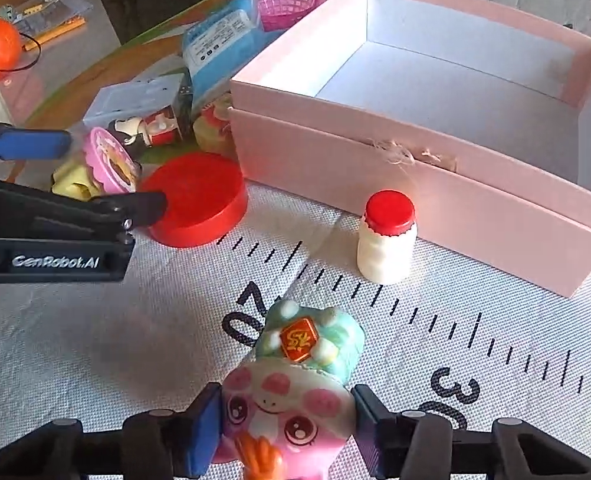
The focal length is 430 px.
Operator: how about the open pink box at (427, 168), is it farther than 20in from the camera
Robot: no
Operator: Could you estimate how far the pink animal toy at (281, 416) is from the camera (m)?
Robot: 0.117m
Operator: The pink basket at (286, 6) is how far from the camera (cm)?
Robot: 38.9cm
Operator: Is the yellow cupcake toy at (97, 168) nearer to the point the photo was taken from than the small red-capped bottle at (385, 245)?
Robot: no
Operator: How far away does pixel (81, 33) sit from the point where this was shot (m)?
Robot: 0.799m
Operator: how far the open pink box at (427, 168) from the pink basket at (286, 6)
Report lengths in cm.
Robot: 28.4cm
